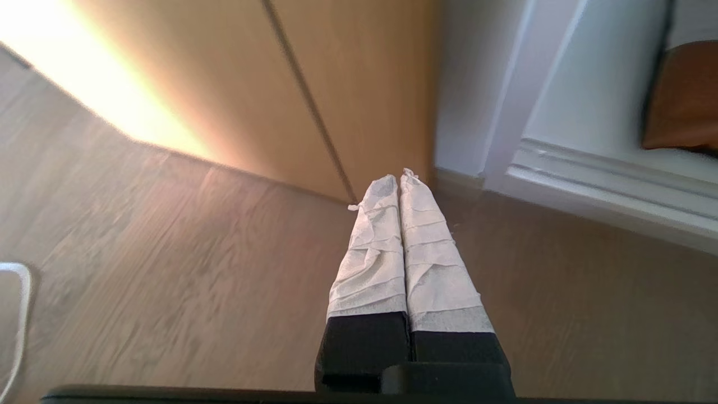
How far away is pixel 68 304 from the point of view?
827mm

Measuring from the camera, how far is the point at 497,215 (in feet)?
2.463

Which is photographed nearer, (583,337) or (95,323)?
(583,337)

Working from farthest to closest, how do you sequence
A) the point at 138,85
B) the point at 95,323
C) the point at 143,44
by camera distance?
the point at 95,323
the point at 138,85
the point at 143,44

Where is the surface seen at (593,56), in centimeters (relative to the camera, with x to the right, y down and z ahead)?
(49.3, -31.8, 76.6)

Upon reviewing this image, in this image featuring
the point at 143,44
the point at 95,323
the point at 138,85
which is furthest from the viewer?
the point at 95,323

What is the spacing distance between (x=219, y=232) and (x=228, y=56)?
0.483m

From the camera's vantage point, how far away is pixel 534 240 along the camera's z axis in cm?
72.2

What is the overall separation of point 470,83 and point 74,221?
3.207ft

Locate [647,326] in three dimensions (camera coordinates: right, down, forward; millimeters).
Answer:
(506, 211, 638)

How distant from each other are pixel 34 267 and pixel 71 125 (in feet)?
1.356

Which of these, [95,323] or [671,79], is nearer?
[671,79]

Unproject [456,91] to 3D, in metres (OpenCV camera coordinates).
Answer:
(0.138, -0.165, 0.523)

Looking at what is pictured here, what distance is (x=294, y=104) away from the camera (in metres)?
0.493

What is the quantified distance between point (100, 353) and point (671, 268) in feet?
3.770

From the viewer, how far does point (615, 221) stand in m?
0.697

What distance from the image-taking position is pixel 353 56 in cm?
36.9

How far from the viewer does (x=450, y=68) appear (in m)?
0.485

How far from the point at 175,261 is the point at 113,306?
6.51 inches

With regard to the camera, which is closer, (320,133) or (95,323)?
(320,133)

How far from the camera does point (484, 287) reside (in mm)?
702

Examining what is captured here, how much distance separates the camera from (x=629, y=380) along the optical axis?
0.614 m

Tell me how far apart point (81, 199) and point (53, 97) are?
0.407m
